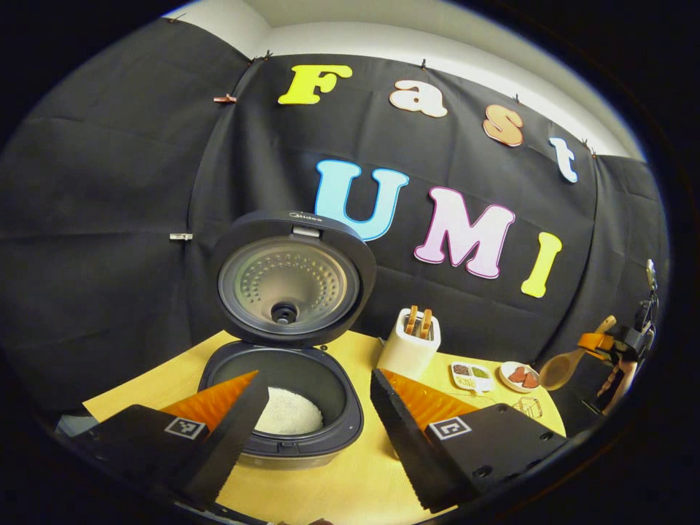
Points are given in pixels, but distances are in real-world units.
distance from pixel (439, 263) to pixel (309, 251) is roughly 0.606 m
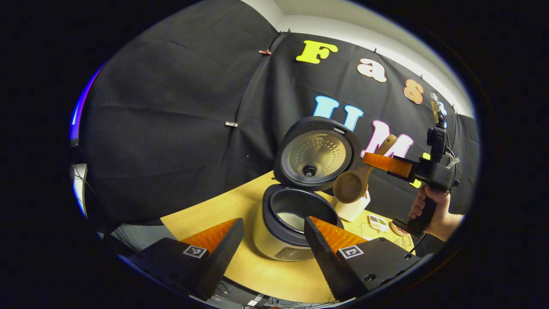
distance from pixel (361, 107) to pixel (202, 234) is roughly 0.982 m
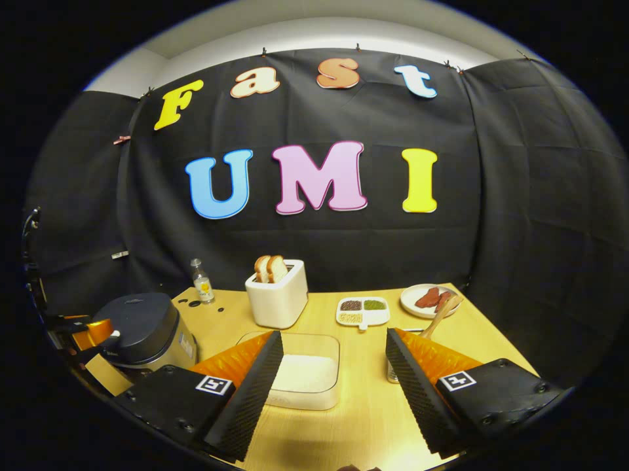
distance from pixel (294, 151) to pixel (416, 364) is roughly 0.859 m
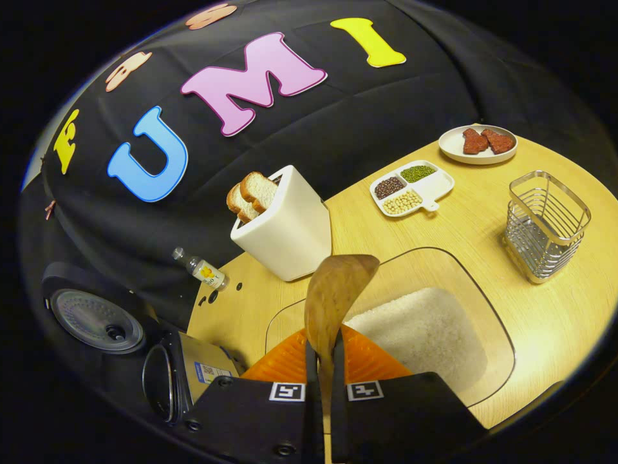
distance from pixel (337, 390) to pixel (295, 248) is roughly 0.297 m
